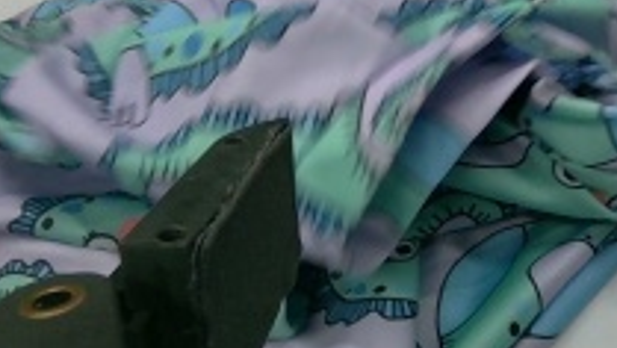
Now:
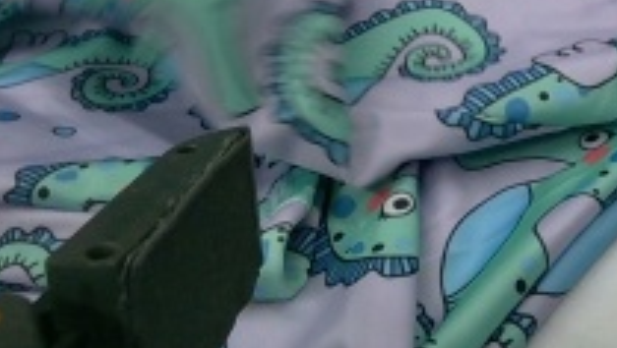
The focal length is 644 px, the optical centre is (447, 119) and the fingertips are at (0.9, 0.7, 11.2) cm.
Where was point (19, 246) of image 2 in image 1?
[23, 276]
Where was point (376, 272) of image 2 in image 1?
[377, 313]
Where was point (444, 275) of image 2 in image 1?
[440, 318]
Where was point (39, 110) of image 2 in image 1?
[46, 140]
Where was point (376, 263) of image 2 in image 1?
[377, 305]
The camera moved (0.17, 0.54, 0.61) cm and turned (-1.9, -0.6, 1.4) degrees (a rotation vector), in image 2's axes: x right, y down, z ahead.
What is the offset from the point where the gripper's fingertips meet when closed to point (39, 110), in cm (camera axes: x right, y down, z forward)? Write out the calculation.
Match in image 1: (46, 140)
Lens distortion: small
Without the rotation = (46, 140) rotated by (1.9, 0.6, -1.4) degrees = (56, 128)
Parallax in y = 128 - 110 = 18 px
Pixels from centre = 128 - 119 = 9 px
Depth = (focal length * move down - pixels from centre * move ahead) / parallax = (644 * 0.54 - 9 * 0.61) / 18 = (347.76 - 5.49) / 18 = 342.27 / 18 = 19.0 cm
Right of the camera = (x - centre x) * depth / focal length = (39 - 447) * 19.0 / 644 = -12.0 cm
Down from the camera = (y - centre y) * depth / focal length = (110 - 119) * 19.0 / 644 = -0.3 cm
From the fingertips = (right, down, depth) - fingertips = (-12.0, -0.3, 19.0) - (0.9, 0.7, 11.2) = (-12.9, -1.0, 7.8) cm
Between the fingers? no
